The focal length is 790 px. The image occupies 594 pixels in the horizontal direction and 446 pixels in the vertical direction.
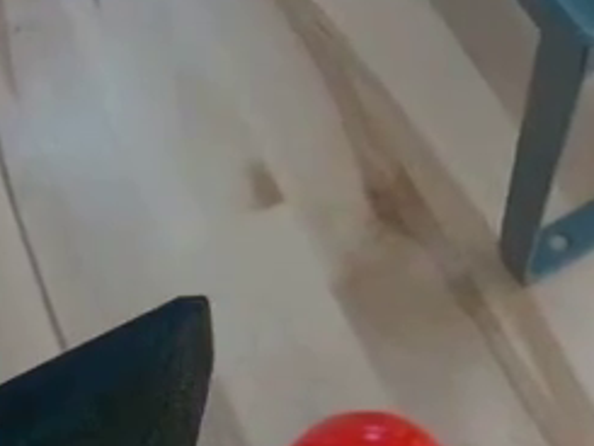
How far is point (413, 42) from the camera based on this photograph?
0.306 meters

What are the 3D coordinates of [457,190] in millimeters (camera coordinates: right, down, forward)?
(57, -12, 277)

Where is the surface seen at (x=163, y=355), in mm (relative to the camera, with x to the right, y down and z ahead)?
(-14, 15, 92)

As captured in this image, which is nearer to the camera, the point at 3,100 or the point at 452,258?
the point at 452,258

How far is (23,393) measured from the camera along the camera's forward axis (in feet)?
0.264

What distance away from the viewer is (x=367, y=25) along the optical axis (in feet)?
1.026

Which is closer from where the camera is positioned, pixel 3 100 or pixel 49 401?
pixel 49 401

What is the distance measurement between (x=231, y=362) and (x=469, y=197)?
0.098m

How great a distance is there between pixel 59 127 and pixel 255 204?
3.28 inches

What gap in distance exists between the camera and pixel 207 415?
0.841 ft

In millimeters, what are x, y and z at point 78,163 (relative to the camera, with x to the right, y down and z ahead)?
(-78, -22, 304)

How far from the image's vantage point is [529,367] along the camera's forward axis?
24.7 centimetres

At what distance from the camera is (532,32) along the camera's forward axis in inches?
11.83

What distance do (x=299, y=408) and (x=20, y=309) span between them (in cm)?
10.1

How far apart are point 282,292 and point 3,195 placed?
0.109m

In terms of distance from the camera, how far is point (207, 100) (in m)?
0.308

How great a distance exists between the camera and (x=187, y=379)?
0.100 m

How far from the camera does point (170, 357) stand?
0.309ft

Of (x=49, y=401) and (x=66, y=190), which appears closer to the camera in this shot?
(x=49, y=401)

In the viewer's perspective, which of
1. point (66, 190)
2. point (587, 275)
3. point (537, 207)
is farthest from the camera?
point (66, 190)

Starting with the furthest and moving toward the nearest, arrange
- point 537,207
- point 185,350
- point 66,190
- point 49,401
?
point 66,190 > point 537,207 > point 185,350 > point 49,401

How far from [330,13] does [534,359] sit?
0.159 m

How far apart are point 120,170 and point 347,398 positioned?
119mm
